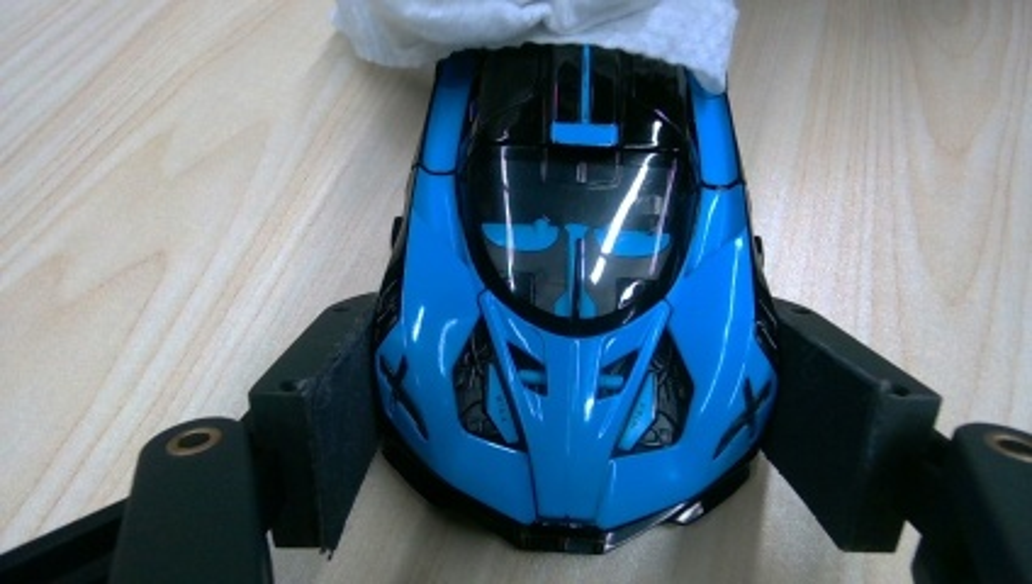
Q1. Could you figure out which of the blue toy car at (575, 349) and the white wipe is farther away?
A1. the white wipe

Q2. How wide is the blue toy car at (575, 349), for grasping purposes?
A2. 2.4 inches

Q3. Please compute the straight-line distance between the white wipe at (407, 32) and the blue toy car at (575, 349).
A3. 2.6 inches

